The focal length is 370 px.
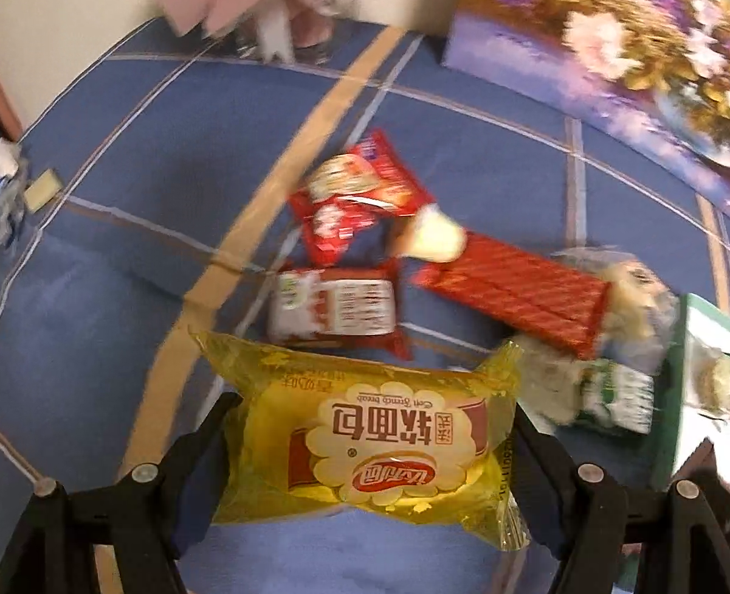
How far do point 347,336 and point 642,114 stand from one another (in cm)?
39.6

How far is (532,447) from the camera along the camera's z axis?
81 millimetres

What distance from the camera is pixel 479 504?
0.290 ft

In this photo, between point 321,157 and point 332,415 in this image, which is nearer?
point 332,415

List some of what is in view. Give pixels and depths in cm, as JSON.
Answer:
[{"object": "yellow bread pack", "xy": [366, 442], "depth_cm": 8.2}, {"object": "desk", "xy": [123, 247], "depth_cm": 23.9}]

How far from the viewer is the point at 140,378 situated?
201 mm

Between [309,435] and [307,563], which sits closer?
[309,435]

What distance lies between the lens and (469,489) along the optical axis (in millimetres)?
86

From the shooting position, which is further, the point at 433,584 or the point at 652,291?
the point at 652,291

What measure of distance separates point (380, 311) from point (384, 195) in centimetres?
6.7

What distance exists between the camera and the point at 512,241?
25.7 cm

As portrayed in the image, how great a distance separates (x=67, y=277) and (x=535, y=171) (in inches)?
15.78

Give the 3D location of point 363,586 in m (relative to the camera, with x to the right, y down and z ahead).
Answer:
(-0.001, 0.159, 0.161)

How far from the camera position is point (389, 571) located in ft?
0.54

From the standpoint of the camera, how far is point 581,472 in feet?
0.22

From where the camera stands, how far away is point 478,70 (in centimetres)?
34.1

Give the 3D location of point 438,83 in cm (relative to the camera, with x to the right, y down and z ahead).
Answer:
(7.6, -22.0, 33.6)

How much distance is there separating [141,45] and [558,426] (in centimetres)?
65.0
